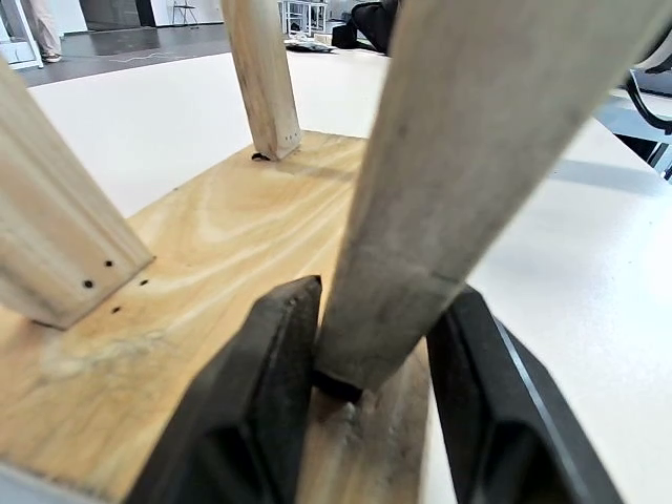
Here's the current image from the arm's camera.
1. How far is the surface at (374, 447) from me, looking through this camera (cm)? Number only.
8.6
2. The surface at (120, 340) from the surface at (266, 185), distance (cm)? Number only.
13.0
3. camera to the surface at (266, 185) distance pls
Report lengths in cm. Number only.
20.9
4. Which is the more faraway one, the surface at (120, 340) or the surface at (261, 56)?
surface at (261, 56)
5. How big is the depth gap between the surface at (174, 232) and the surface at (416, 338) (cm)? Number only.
8.3
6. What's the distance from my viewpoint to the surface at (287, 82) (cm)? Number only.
23.3
